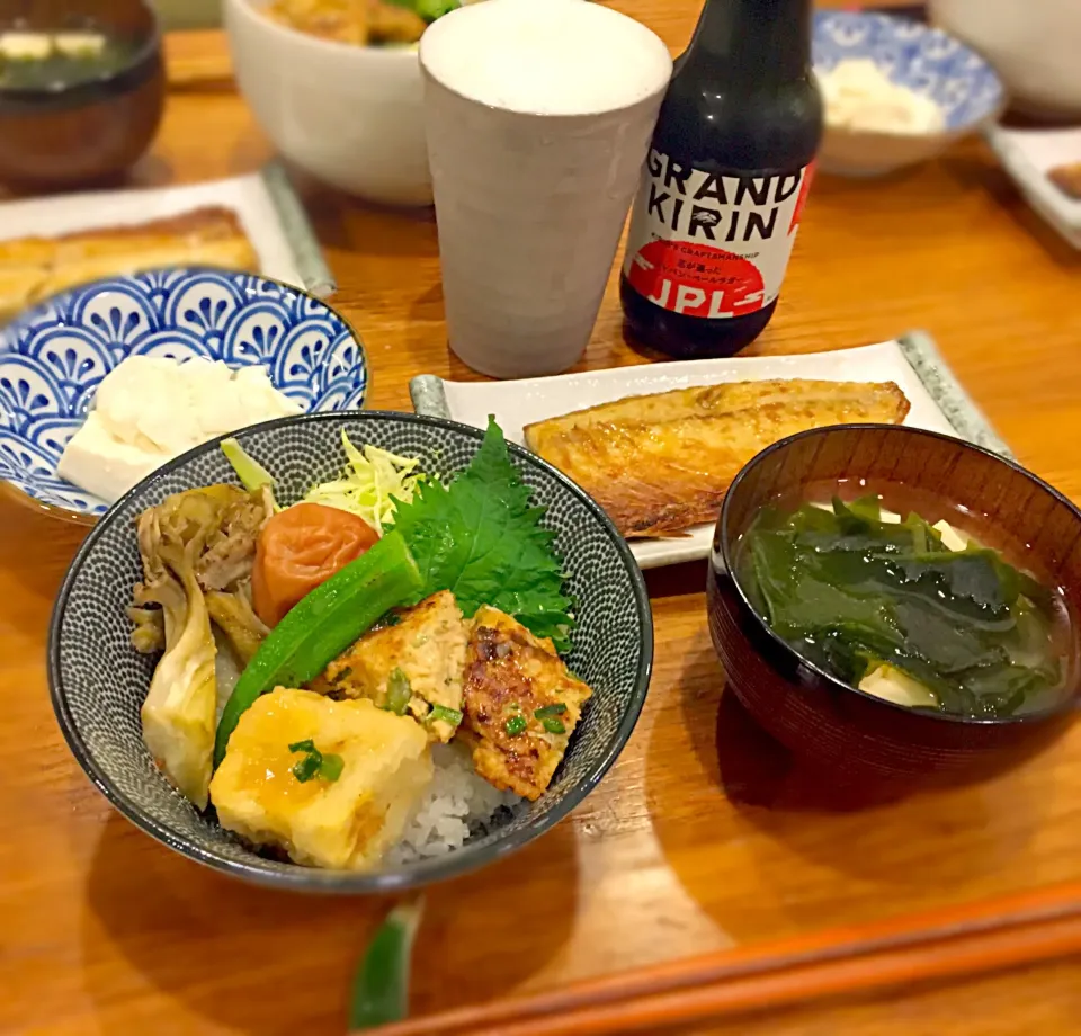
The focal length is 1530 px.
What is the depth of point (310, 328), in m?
0.47
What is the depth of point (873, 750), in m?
0.35
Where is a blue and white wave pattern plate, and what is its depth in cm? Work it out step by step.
Pixel: (912, 61)
Edges: (815, 18), (1002, 99)
Size in pixels = sqrt((1002 - 815)**2 + (99 - 18)**2) = 204 px
Actual size ~ 8.4 cm
Depth = focal length * actual size / size in pixels = 1530 * 8.4 / 204 = 63.0 cm
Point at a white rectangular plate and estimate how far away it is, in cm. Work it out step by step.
Pixel: (667, 377)
Edges: (419, 409), (959, 391)
Size in pixels = sqrt((959 - 419)**2 + (409 - 391)**2) = 540 px
Actual size ~ 17.1 cm
Depth = focal length * actual size / size in pixels = 1530 * 17.1 / 540 = 48.5 cm
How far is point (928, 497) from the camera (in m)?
0.40
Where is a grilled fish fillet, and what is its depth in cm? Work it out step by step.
Pixel: (694, 443)
Edges: (565, 473), (900, 392)
Size in pixels = sqrt((900 - 565)**2 + (473 - 392)**2) = 345 px
Actual size ~ 10.1 cm
Depth = focal length * actual size / size in pixels = 1530 * 10.1 / 345 = 44.8 cm
